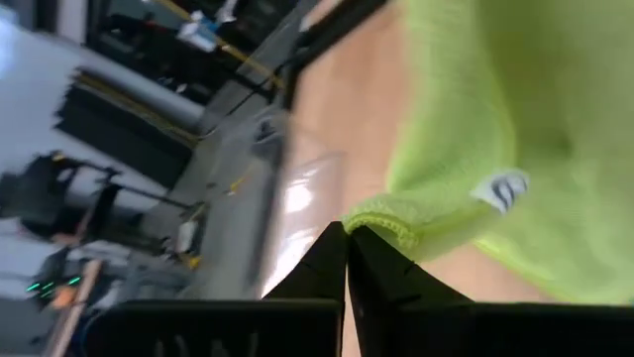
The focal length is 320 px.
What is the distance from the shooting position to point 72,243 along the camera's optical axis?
2.754 m

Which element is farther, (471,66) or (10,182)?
(10,182)

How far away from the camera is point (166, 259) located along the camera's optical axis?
3.362 metres

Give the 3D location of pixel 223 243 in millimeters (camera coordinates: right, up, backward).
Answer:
(-852, -548, -2831)

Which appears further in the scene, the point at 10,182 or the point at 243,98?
the point at 243,98

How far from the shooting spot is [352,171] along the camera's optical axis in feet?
1.278

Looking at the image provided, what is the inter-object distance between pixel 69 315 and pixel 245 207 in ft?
4.821

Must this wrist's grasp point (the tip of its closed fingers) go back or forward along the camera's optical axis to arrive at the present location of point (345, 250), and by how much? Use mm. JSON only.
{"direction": "back", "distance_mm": 28}

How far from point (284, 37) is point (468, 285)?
3610 mm

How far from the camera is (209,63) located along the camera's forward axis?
229.8cm

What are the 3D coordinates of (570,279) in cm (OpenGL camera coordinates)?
(14.7, -5.8, -18.7)

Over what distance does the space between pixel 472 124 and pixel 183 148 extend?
184.70 inches

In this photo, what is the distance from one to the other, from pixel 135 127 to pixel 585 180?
458.2cm

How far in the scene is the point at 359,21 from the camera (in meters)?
0.508

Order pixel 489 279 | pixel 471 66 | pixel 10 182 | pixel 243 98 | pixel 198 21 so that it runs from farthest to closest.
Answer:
pixel 243 98 → pixel 10 182 → pixel 198 21 → pixel 489 279 → pixel 471 66

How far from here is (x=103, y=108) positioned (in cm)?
379.9

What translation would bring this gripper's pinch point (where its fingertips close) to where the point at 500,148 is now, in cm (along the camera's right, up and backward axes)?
(8.1, 3.6, -5.0)

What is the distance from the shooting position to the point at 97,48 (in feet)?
12.087

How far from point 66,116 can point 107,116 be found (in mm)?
389

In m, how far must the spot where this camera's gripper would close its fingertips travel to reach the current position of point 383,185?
0.239

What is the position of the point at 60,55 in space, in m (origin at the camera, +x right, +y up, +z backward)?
(-2.908, 1.418, -3.561)

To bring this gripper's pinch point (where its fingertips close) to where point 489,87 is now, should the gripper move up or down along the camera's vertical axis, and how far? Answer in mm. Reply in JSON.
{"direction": "up", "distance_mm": 67}

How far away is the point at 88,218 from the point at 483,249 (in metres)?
3.262

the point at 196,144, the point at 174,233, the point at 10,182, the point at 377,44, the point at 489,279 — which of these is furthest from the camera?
the point at 196,144

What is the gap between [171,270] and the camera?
326.0cm

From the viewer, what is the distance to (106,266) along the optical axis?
2.763m

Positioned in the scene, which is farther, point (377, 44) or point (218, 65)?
point (218, 65)
